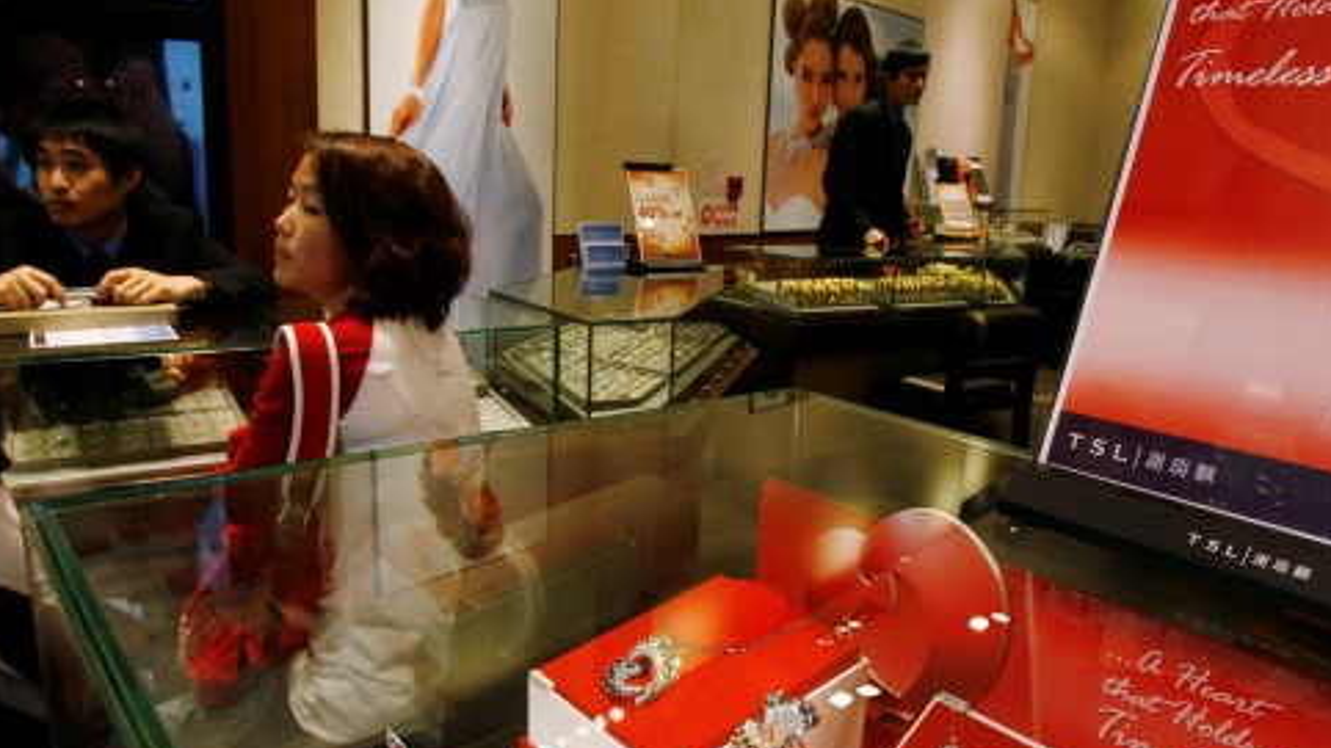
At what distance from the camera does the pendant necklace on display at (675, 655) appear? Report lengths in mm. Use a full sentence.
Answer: The picture puts the pendant necklace on display at (675, 655) at a depth of 664 mm.
